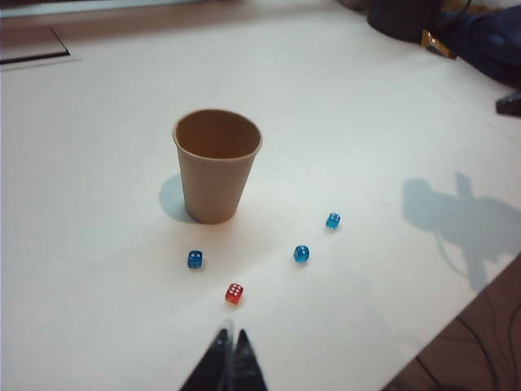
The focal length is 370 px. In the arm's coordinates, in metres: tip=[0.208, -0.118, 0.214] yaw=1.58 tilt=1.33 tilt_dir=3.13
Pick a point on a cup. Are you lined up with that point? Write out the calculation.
Cup: pixel (217, 142)
Spot straight below the gripper: below the picture
Offset right in the picture ≈ -0.030 m
Offset up in the picture ≈ 0.254 m
Picture right, in the arm's axes = (cos(yaw), sin(yaw)) = (cos(1.58), sin(1.58)) = (-0.009, 1.000)
Picture up, in the arm's axes = (-sin(yaw), cos(yaw)) = (-1.000, -0.009)
Move = offset right × picture right + offset up × picture up = -0.030 × (-0.009, 1.000) + 0.254 × (-1.000, -0.009) = (-0.254, -0.032) m
Goal = tip + move = (0.208, -0.118) + (-0.254, -0.032) = (-0.046, -0.150) m
Distance to move = √((-0.254)² + (-0.032)²) = 0.256 m
Lined up (within 0.02 m)? 0.256 ≥ 0.02, so no
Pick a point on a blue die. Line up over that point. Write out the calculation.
Blue die: pixel (194, 256)
Spot straight below the gripper: below the picture
Offset right in the picture ≈ -0.038 m
Offset up in the picture ≈ 0.156 m
Picture right, in the arm's axes = (cos(yaw), sin(yaw)) = (cos(1.58), sin(1.58)) = (-0.009, 1.000)
Picture up, in the arm's axes = (-sin(yaw), cos(yaw)) = (-1.000, -0.009)
Move = offset right × picture right + offset up × picture up = -0.038 × (-0.009, 1.000) + 0.156 × (-1.000, -0.009) = (-0.156, -0.039) m
Goal = tip + move = (0.208, -0.118) + (-0.156, -0.039) = (0.052, -0.157) m
Distance to move = √((-0.156)² + (-0.039)²) = 0.161 m
Lined up before moving (within 0.02 m)? 0.161 ≥ 0.02, so no
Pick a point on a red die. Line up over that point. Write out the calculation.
Red die: pixel (234, 291)
Spot straight below the gripper: below the picture
Offset right in the picture ≈ -0.001 m
Offset up in the picture ≈ 0.127 m
Picture right, in the arm's axes = (cos(yaw), sin(yaw)) = (cos(1.58), sin(1.58)) = (-0.009, 1.000)
Picture up, in the arm's axes = (-sin(yaw), cos(yaw)) = (-1.000, -0.009)
Move = offset right × picture right + offset up × picture up = -0.001 × (-0.009, 1.000) + 0.127 × (-1.000, -0.009) = (-0.127, -0.002) m
Goal = tip + move = (0.208, -0.118) + (-0.127, -0.002) = (0.081, -0.120) m
Distance to move = √((-0.127)² + (-0.002)²) = 0.127 m
Lined up before moving (within 0.02 m)? 0.127 ≥ 0.02, so no
